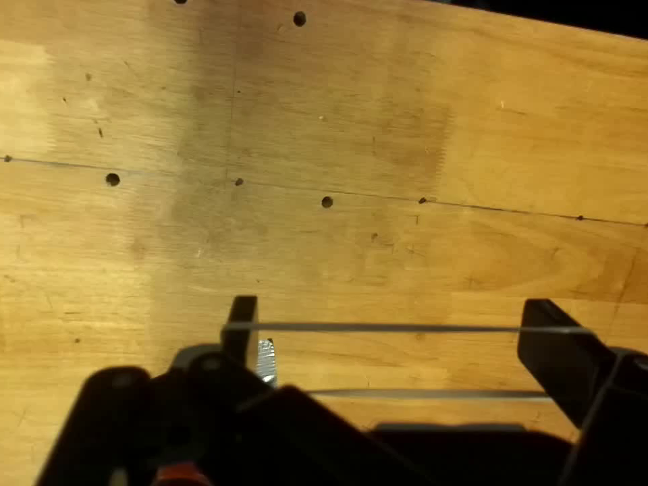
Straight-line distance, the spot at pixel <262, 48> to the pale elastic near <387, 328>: 10 in.
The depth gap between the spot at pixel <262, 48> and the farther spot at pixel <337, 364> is 4 in.
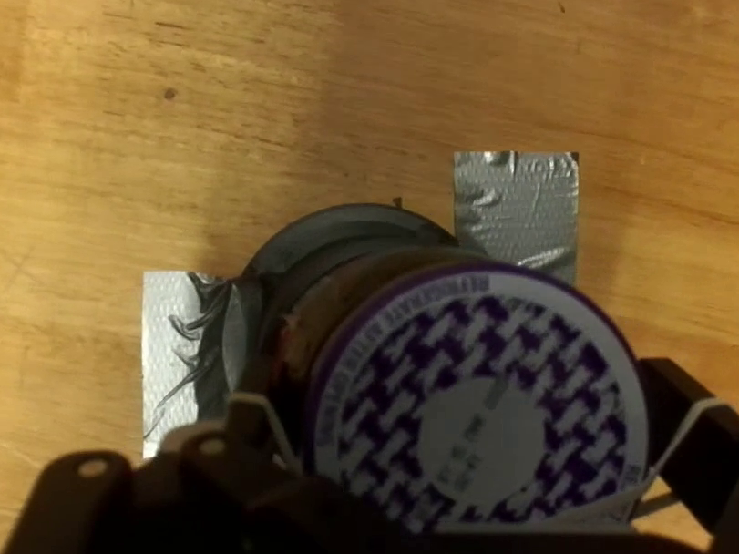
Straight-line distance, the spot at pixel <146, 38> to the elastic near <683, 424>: 8 in.
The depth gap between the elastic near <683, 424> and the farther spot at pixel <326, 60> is 4 in.
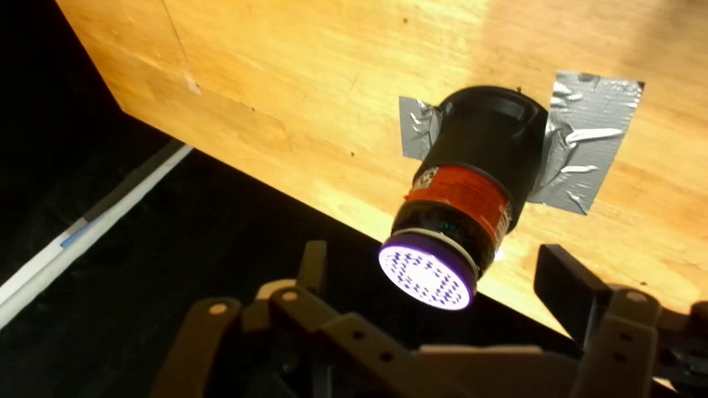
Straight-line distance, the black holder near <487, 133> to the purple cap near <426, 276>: 4 in.
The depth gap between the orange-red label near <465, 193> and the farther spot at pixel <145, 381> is 19 in.
